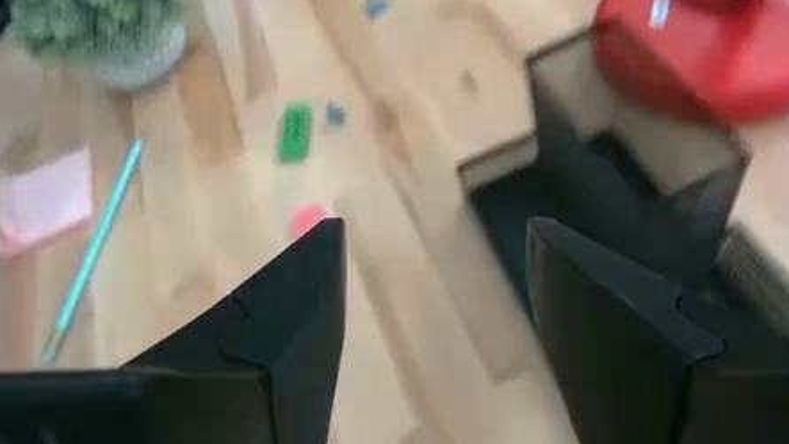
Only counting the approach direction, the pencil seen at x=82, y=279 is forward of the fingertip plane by 25cm.
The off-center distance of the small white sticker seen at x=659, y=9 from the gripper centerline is 17cm to the right.
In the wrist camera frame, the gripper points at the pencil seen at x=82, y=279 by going down.
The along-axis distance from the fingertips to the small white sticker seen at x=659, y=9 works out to 30cm.
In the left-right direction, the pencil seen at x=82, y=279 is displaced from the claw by 23cm to the left.
